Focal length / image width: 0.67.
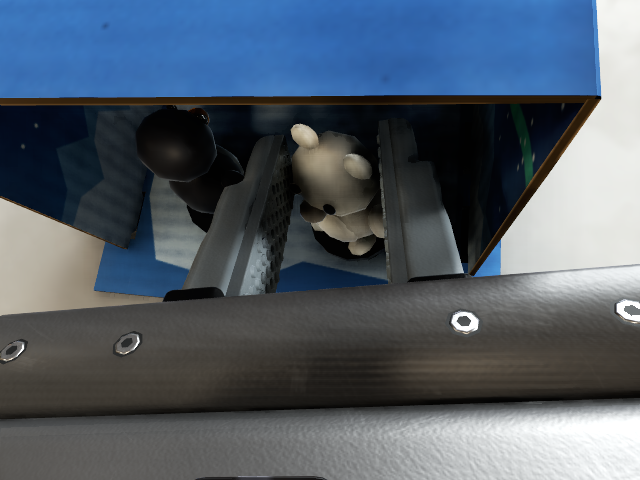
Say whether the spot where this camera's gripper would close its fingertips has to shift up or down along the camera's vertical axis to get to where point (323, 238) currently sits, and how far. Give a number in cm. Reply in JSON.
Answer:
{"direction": "down", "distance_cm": 2.9}

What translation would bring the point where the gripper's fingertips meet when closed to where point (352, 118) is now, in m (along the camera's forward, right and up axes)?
(0.058, 0.010, 0.028)

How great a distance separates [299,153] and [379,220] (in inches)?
1.50

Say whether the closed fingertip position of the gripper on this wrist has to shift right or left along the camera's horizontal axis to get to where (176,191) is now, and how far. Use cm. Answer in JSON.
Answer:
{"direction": "left", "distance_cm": 6.4}

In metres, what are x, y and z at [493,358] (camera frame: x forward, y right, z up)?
(0.054, 0.022, -0.015)

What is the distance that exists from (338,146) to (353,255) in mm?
62

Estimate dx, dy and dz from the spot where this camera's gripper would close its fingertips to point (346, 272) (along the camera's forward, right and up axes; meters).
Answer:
(0.038, 0.006, -0.044)

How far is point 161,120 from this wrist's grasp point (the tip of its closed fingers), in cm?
6.1

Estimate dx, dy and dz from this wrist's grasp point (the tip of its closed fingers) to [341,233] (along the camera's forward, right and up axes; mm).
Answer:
(12, 3, -27)

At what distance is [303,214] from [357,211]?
18 mm

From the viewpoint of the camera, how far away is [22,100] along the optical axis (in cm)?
8.0

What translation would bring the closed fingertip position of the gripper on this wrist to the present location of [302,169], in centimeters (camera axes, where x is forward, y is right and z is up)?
(-1.6, -1.1, -0.8)

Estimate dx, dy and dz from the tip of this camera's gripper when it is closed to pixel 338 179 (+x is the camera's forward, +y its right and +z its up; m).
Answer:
(-0.020, 0.000, -0.012)

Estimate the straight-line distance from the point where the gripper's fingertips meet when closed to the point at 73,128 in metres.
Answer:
0.107

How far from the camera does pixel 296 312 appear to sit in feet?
0.217

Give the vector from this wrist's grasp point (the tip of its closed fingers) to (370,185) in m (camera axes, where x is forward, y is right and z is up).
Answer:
(-0.017, 0.010, -0.013)

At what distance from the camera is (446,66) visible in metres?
0.065

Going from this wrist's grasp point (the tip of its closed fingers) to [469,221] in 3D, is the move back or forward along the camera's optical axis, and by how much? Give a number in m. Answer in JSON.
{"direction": "forward", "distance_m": 0.032}

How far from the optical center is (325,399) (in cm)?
5.4

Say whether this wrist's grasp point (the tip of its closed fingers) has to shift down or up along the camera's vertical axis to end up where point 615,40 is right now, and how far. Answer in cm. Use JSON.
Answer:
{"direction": "up", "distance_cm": 6.0}
